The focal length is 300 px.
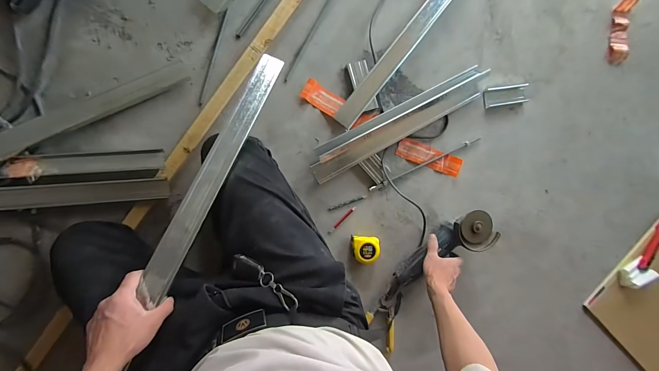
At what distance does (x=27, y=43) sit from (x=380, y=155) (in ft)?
2.653

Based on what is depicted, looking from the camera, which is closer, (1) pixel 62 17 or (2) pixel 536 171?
(1) pixel 62 17

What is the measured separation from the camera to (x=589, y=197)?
86.5cm

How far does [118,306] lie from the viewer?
0.430 m

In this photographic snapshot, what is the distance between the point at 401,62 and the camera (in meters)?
0.739

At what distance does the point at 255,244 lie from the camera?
20.16 inches

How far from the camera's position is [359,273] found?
78.6cm

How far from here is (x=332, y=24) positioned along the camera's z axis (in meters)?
0.730

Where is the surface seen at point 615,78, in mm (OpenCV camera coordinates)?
(799, -298, 826)

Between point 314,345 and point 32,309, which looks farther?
point 32,309

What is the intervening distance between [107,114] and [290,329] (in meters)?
0.623

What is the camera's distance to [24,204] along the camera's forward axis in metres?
0.639

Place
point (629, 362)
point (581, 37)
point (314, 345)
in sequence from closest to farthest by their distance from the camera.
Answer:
point (314, 345), point (581, 37), point (629, 362)

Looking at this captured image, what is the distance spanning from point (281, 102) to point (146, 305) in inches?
19.66

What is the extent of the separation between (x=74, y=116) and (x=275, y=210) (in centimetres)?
51.2

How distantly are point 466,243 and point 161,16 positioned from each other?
89.0 cm

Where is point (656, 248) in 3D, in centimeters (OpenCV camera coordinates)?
(97.6, 18.8, 88.2)

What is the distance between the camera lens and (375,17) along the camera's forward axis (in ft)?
2.397

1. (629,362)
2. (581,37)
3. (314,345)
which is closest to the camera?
(314,345)

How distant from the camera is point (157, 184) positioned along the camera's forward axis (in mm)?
687

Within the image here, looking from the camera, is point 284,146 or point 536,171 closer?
point 284,146

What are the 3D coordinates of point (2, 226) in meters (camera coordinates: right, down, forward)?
(-0.701, 0.089, 0.633)

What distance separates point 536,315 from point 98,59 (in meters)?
1.329
